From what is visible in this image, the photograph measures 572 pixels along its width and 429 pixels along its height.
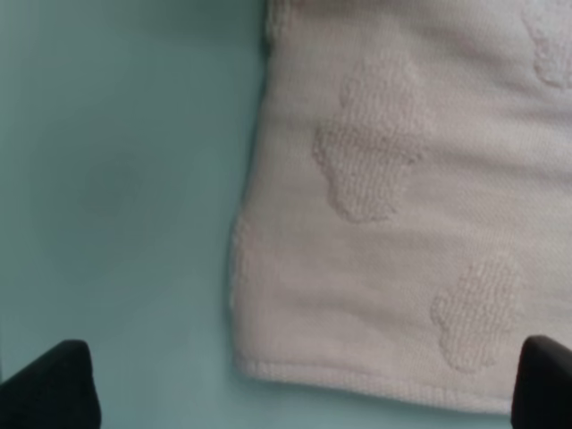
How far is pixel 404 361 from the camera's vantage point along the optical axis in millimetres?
179

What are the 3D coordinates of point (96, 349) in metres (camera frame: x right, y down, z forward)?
(-0.067, 0.047, 0.191)

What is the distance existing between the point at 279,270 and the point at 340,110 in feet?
0.176

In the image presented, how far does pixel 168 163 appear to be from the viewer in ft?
0.569

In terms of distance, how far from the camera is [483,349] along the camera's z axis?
0.580 ft

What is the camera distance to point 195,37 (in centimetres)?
16.6

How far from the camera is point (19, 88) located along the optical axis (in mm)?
174

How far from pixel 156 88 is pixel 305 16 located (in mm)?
50

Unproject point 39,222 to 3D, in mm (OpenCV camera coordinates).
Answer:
(-83, 2, 183)

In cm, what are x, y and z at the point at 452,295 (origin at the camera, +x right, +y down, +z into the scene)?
(5.2, 2.5, 17.5)

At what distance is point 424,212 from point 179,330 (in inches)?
3.58

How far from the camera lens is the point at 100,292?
18.6 cm

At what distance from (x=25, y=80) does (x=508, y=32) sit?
147 millimetres

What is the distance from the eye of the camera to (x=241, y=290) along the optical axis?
17.6 cm

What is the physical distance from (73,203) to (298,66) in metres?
0.086

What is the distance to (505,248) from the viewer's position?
6.72 inches

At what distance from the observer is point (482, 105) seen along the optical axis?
0.163 meters

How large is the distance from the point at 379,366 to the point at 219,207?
7.4cm
